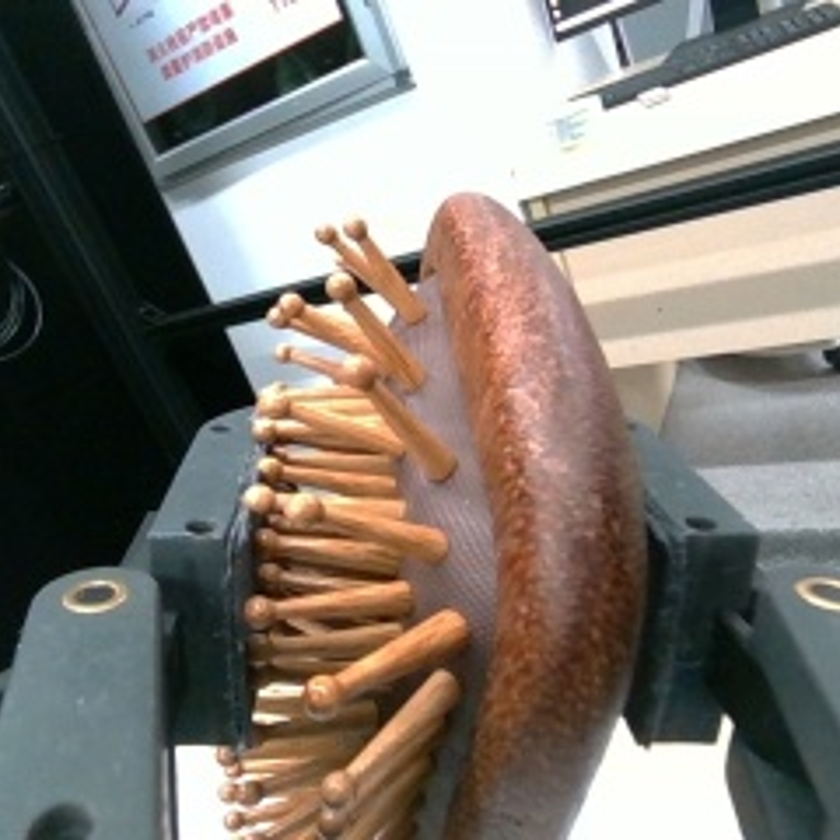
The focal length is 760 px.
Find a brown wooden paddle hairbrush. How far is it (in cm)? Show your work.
Location: (446, 614)
Edge pixels: (249, 505), (643, 542)
Span in the image = sqrt((643 - 249)^2 + (542 - 505)^2) = 396 px
Actual span: about 4.1 cm
Distance from the camera = focal length * actual span / span in the image = 760 * 4.1 / 396 = 7.9 cm
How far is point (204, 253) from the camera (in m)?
1.619
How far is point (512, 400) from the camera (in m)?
0.073
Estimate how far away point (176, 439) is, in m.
1.537
